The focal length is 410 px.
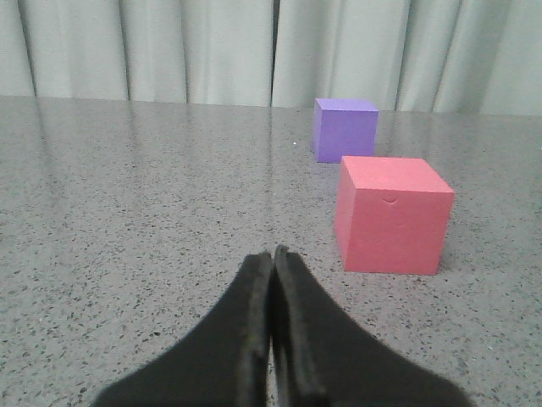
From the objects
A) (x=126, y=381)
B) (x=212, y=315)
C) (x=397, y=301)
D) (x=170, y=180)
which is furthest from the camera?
(x=170, y=180)

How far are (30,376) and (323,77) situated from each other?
61.9 cm

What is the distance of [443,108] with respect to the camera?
71.7 centimetres

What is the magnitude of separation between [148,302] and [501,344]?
191 millimetres

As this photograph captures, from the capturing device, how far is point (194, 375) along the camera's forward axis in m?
0.063

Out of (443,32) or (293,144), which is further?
(443,32)

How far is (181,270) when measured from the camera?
266 millimetres

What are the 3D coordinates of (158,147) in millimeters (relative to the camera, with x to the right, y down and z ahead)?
(-133, -43, 489)

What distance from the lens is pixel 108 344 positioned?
0.207 metres

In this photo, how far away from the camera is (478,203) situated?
0.378m

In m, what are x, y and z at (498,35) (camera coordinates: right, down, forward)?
(0.367, -0.242, 0.679)

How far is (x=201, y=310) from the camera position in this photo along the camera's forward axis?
0.231 m

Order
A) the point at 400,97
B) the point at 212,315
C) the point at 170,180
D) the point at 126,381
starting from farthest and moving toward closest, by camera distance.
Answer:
1. the point at 400,97
2. the point at 170,180
3. the point at 212,315
4. the point at 126,381

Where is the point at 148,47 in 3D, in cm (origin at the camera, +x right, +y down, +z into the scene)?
(-19.6, -21.8, 66.6)

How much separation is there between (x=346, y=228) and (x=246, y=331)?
202 mm

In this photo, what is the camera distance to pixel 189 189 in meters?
0.382

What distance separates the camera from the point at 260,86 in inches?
27.28

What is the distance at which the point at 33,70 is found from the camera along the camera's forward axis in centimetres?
68.4

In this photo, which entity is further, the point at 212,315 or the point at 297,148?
the point at 297,148

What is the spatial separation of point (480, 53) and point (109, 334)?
2.303 feet

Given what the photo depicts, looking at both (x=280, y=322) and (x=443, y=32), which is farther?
(x=443, y=32)

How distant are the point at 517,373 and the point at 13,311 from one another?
0.849 ft

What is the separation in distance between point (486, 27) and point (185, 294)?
663 millimetres
